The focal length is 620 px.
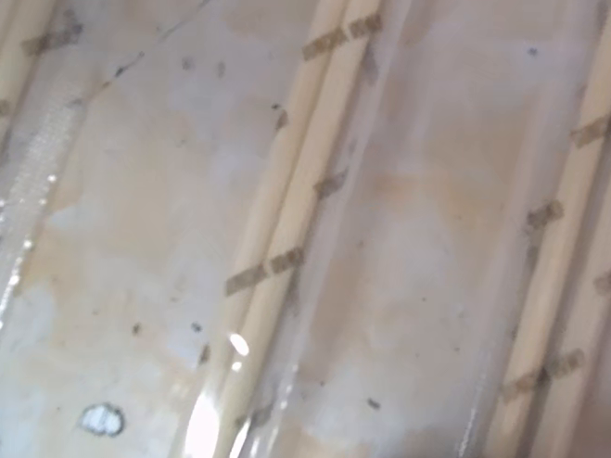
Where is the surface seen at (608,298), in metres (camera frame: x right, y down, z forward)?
(0.049, 0.011, 0.093)

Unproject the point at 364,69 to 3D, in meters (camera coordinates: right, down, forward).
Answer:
(0.011, -0.025, 0.105)

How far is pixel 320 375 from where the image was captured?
0.106m

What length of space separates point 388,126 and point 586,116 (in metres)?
0.033

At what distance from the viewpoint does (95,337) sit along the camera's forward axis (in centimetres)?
12.0

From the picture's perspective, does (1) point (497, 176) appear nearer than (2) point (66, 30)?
Yes

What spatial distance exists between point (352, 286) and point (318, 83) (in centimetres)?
3.3

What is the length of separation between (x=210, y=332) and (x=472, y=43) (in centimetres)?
6.4

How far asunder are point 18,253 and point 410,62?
7.7 centimetres

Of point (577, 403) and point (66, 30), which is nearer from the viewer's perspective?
point (577, 403)

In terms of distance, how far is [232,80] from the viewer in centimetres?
11.3

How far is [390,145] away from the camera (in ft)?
0.340

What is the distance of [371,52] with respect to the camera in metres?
0.105

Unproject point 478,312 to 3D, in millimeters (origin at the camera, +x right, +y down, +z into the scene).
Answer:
(29, 13, 99)

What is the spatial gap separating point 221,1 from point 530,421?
0.280 feet

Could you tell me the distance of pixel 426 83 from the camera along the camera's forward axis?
102 millimetres

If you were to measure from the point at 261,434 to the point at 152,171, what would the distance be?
4.6 centimetres

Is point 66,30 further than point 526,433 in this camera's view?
Yes

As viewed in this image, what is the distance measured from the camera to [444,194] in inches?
3.96

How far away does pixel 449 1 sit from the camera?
10.2 centimetres

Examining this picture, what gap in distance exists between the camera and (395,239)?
103mm
